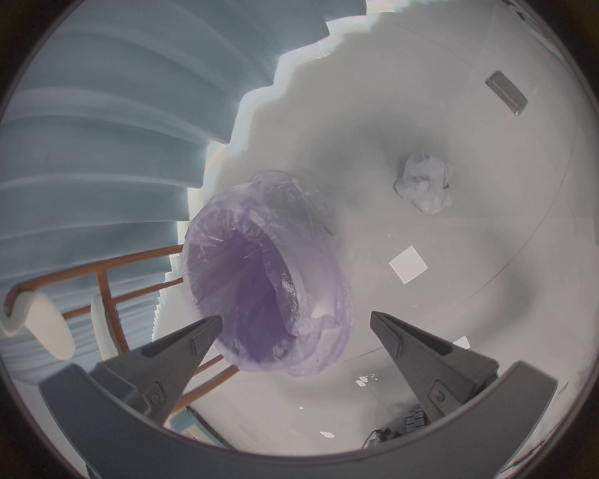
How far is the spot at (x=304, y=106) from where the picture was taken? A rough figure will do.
Roughly 36 cm.
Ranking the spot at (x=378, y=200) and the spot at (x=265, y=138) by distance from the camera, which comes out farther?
The spot at (x=265, y=138).
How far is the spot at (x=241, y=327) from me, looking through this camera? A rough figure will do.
Roughly 22 cm.
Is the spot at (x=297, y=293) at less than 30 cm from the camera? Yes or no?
Yes.
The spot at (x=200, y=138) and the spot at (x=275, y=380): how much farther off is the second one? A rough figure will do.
Roughly 9 cm.
